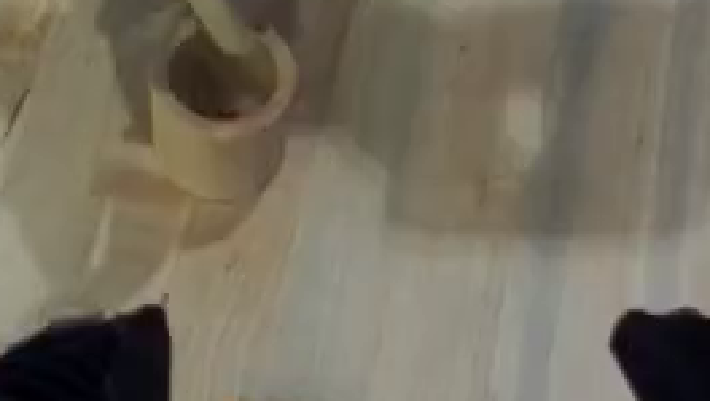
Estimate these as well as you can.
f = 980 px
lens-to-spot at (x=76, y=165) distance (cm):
41.9
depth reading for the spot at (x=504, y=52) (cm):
47.8
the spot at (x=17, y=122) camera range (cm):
42.4
